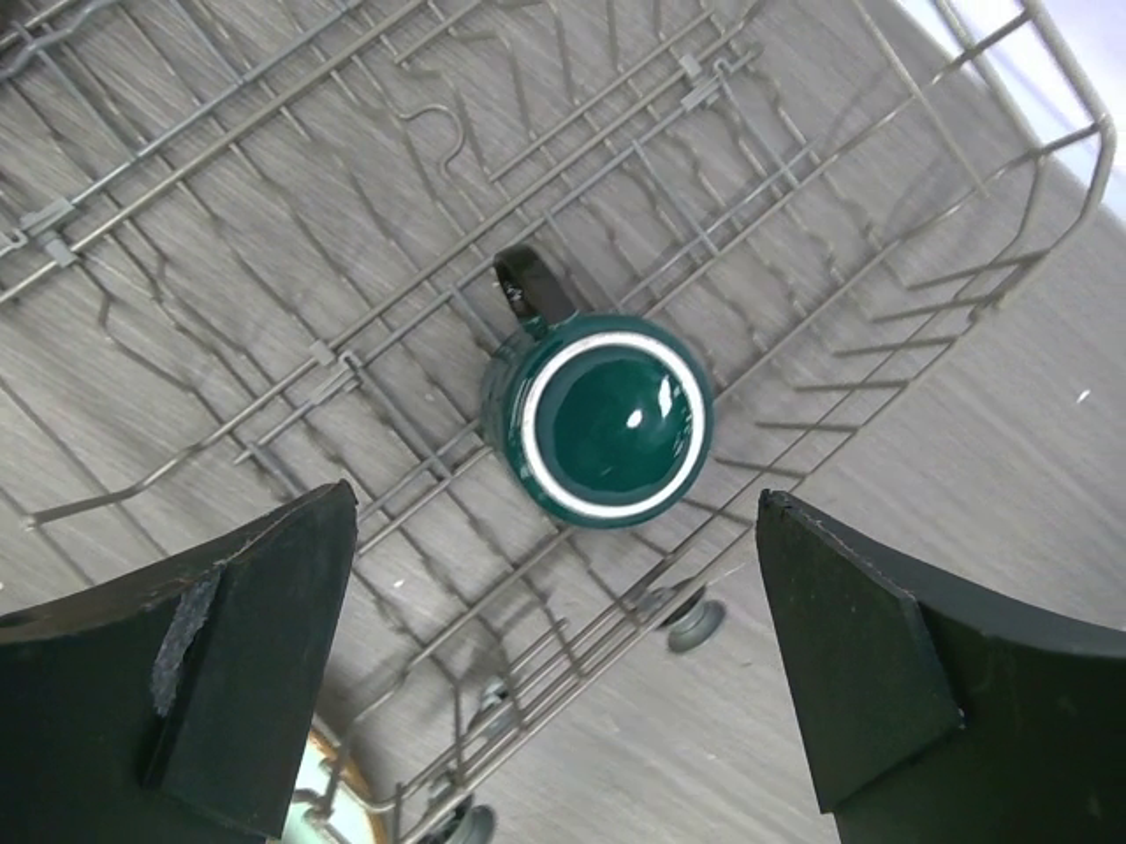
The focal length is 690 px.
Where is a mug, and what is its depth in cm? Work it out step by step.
Pixel: (595, 400)
Opposite edges: (522, 486), (628, 315)
Size in the image = sqrt((628 - 522)**2 + (486 - 315)**2) = 201 px
True size ~ 7.4 cm
Distance from the camera = focal length * true size / size in the image = 690 * 7.4 / 201 = 25.4 cm
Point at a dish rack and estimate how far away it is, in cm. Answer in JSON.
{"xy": [259, 206], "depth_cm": 31.8}
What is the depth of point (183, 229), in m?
0.312
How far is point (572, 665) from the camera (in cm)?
26.8
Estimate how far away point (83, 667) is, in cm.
6.6
